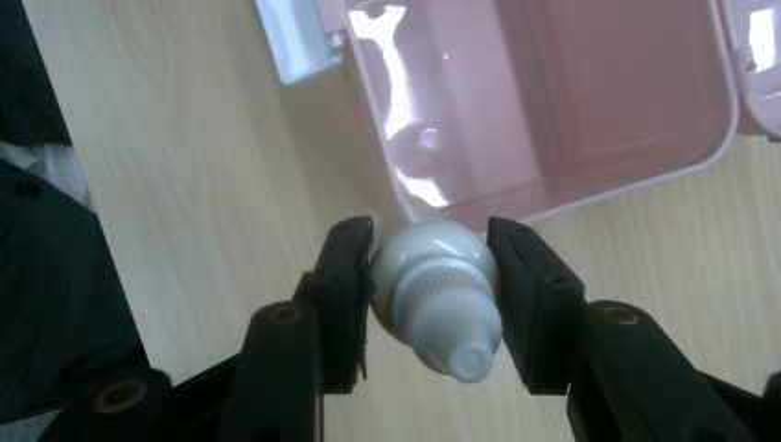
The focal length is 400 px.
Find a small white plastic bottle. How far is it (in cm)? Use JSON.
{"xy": [435, 277], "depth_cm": 7.6}
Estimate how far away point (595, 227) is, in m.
0.315
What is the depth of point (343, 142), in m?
0.279
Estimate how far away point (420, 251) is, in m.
0.084
